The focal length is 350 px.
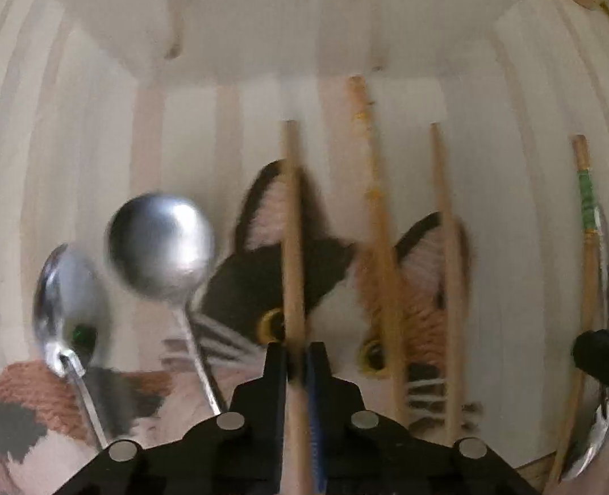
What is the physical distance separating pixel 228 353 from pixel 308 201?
0.217ft

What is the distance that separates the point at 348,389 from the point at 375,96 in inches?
4.63

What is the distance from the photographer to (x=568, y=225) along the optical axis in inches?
5.45

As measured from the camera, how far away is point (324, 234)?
0.436ft

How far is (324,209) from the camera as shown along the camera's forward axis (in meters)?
0.134

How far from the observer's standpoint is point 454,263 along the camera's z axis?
0.133 meters

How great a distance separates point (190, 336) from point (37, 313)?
0.248ft

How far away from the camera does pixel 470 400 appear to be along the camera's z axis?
129 mm

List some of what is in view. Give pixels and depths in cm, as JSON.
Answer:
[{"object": "round spoon", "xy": [160, 248], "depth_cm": 11.7}, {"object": "plain wooden chopstick", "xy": [293, 245], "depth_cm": 12.9}, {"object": "oval spoon", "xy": [69, 296], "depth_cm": 12.5}, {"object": "cat-shaped mat", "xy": [325, 274], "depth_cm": 13.1}]

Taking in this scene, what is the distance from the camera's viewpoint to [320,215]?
0.134 m

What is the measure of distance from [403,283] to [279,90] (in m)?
0.095

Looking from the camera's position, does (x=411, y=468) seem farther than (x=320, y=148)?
No

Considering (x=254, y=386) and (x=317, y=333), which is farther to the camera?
(x=317, y=333)

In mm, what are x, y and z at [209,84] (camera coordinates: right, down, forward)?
(-41, -72, 138)

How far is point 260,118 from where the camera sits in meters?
0.137

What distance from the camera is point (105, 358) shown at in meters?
0.124

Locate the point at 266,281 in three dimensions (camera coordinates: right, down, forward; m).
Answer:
(-0.014, 0.013, 0.130)

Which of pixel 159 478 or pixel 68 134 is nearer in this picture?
pixel 159 478
